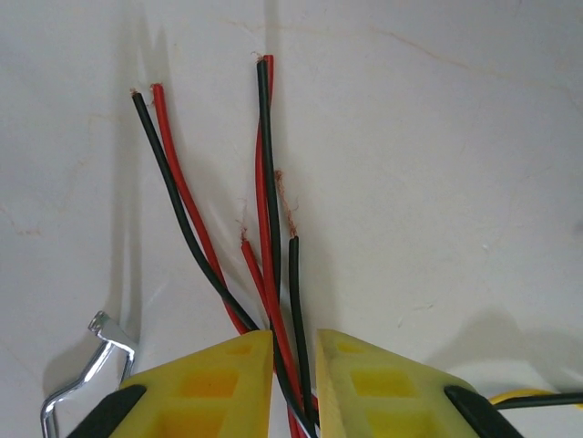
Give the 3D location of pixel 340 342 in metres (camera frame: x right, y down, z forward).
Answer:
(0.012, 0.029, 0.083)

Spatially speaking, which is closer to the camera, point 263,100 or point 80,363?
point 263,100

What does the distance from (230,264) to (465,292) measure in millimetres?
78

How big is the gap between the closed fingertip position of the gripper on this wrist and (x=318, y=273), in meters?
0.032

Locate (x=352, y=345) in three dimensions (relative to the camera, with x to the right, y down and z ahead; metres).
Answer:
(0.014, 0.029, 0.082)

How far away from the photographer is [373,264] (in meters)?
0.117

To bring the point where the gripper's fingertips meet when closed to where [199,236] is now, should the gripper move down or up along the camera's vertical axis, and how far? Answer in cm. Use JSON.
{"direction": "up", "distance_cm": 2.7}

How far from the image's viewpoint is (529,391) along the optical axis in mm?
116

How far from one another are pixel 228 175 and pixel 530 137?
0.300 ft

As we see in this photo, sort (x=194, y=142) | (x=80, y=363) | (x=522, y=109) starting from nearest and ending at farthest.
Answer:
(x=522, y=109), (x=194, y=142), (x=80, y=363)

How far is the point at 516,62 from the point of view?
9.8 cm

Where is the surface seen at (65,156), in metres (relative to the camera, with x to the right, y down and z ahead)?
(-0.083, -0.023, 0.131)

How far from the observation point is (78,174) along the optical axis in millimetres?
131

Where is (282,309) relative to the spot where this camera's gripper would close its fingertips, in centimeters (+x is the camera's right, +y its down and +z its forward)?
(-0.4, -0.2, 3.2)

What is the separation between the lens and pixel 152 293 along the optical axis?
13.6cm

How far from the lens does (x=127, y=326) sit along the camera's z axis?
0.464 feet

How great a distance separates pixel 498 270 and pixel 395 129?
2.13 inches

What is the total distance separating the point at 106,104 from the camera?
0.405 feet

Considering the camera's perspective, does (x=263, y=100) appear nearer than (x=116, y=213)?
Yes

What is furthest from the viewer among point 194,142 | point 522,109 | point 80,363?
point 80,363

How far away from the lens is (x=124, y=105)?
122 millimetres

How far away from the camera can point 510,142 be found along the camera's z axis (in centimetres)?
10.2

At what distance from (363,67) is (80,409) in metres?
0.179

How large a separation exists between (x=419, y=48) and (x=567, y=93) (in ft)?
0.136

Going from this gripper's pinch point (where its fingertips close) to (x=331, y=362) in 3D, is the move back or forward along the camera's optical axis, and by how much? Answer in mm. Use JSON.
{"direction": "back", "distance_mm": 21}

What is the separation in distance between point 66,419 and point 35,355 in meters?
0.032

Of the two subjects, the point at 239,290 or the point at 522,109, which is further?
the point at 239,290
